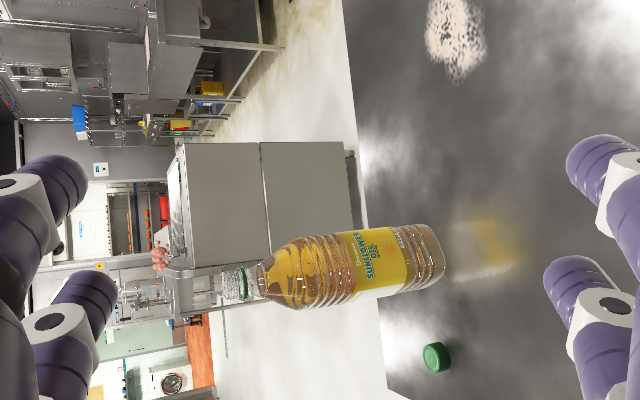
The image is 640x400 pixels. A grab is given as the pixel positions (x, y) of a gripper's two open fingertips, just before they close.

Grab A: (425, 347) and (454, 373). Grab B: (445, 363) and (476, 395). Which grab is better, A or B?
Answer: A

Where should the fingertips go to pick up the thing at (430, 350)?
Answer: [[432, 334], [447, 379]]

